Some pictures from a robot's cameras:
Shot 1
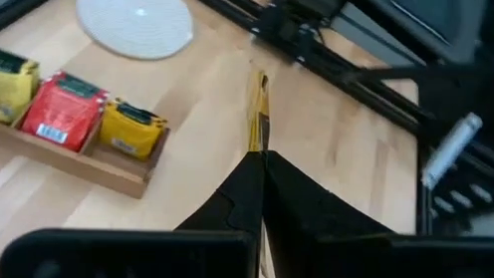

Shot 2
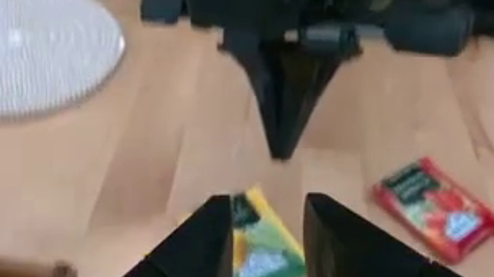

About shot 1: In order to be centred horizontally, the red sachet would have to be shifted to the right.
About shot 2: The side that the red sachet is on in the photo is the right.
